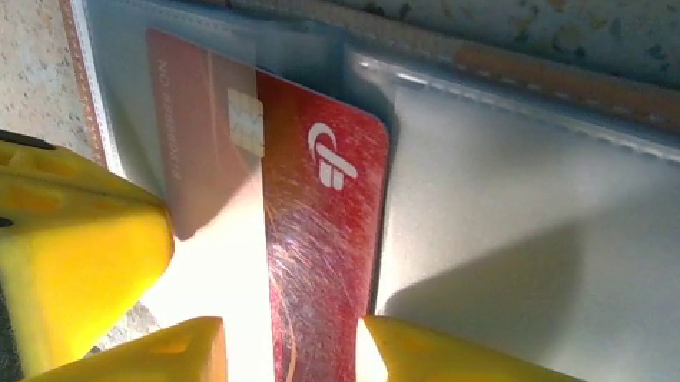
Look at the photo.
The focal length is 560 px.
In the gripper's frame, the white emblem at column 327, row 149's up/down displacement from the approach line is 1.3 inches up.
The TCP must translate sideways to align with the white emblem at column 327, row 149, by 0.2 inches right.
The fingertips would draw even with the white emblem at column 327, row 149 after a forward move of 0.3 inches.
